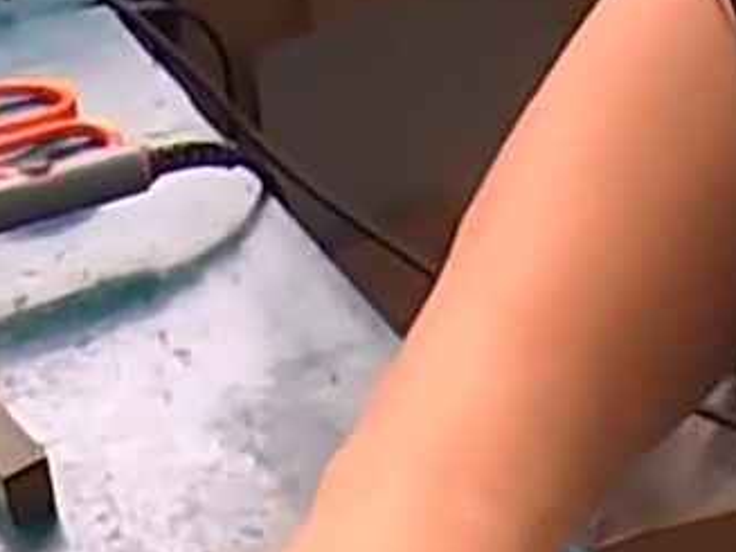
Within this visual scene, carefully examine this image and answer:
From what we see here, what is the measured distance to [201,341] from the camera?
1.553 feet

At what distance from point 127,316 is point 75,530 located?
0.333ft

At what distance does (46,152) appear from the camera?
551mm

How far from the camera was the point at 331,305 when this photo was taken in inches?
19.31

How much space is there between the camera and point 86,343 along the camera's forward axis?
474 millimetres

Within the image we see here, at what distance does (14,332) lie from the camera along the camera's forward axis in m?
0.486

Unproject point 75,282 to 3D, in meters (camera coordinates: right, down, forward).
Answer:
(-0.104, 0.002, 0.510)

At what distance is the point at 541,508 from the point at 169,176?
26.7 cm

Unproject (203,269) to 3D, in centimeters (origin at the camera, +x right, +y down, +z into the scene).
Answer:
(-5.9, -0.2, 51.9)

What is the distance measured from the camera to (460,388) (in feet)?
0.971

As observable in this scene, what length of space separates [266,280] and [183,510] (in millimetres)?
111

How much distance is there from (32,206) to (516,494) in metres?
0.265

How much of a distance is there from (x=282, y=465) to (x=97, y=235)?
12.2cm

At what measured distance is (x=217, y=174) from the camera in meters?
0.523

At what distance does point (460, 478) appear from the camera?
27.3 centimetres

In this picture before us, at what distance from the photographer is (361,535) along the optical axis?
0.266 meters

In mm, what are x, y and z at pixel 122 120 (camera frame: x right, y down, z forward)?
(-97, -62, 570)
